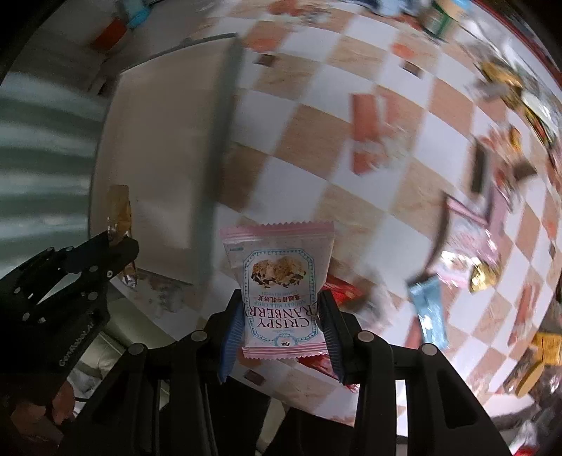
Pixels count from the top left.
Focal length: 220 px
**Any idea how far the pink packet at x=279, y=281 is from point x=407, y=104?**
Estimated: 0.242 m.

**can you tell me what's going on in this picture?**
black grippers are working over a checkered floral surface scattered with small packets, with one holding a clear packet with pink edges and a pale, empty-looking tray off to the left.

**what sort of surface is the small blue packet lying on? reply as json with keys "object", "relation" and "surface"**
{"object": "small blue packet", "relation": "on", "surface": "checkered floral cloth"}

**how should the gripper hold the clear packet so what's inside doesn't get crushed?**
gently, by its edges

